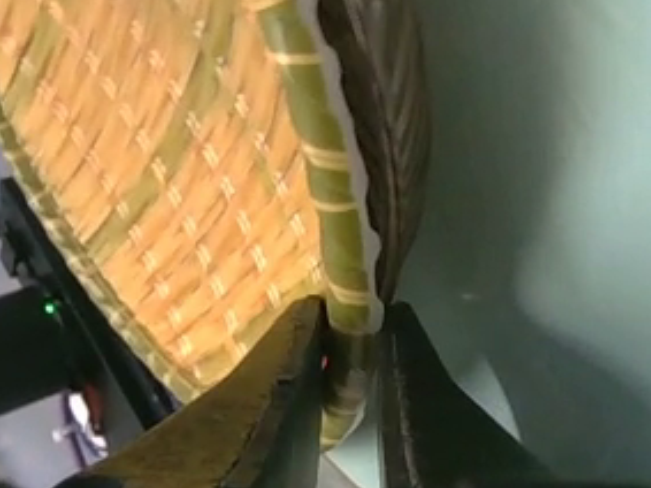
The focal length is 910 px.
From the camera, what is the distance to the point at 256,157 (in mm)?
162

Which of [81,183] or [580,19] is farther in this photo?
[81,183]

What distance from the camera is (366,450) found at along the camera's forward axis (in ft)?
0.551

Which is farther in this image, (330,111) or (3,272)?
(3,272)

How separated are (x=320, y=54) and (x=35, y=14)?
0.128 m

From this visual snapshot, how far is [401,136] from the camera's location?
0.123 meters

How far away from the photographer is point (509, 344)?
12.6 centimetres

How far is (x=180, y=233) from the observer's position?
19.7 cm

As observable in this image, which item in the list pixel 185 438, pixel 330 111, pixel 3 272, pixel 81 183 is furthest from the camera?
pixel 3 272

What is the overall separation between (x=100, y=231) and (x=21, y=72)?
0.147 ft

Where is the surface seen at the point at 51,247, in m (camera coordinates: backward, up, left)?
(-0.519, -0.001, 0.153)

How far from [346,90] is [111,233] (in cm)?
12.0

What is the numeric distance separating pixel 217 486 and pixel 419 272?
0.076 m

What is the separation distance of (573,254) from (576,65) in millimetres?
23

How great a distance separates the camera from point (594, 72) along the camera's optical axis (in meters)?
0.105

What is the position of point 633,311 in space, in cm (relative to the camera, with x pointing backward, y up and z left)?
(-10.2, -0.8, -3.5)

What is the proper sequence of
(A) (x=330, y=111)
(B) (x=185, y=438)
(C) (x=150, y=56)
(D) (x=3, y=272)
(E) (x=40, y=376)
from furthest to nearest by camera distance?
(D) (x=3, y=272), (E) (x=40, y=376), (C) (x=150, y=56), (A) (x=330, y=111), (B) (x=185, y=438)

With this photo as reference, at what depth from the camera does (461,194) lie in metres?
0.132

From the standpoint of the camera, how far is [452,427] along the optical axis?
0.091m

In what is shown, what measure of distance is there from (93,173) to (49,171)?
0.073ft

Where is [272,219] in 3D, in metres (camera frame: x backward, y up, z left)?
(-0.164, 0.004, 0.009)

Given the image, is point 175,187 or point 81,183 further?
point 81,183

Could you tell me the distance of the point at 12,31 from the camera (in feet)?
0.738
